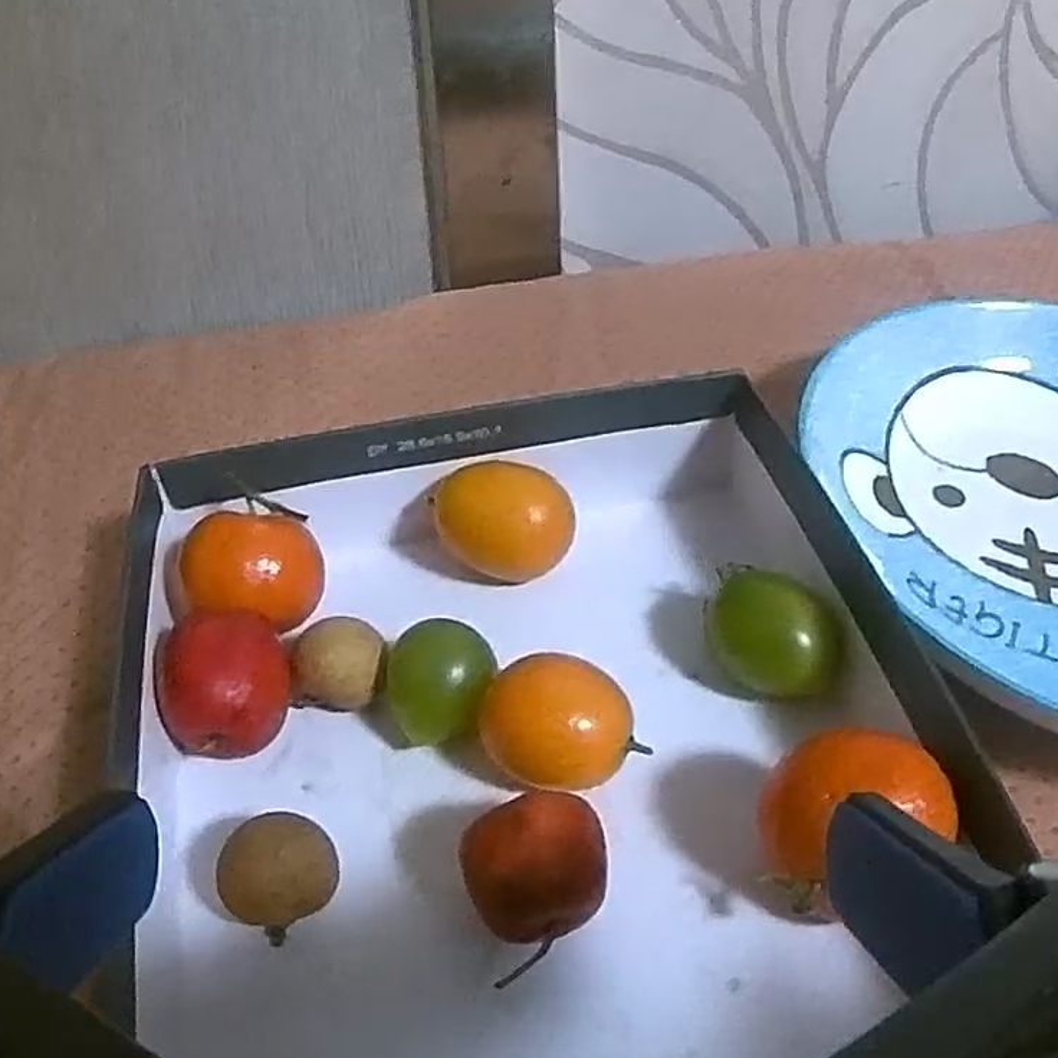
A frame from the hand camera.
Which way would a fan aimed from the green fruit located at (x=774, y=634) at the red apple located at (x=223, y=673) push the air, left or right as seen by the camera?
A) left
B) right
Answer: A
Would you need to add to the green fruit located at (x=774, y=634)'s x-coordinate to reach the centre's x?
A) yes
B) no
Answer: B
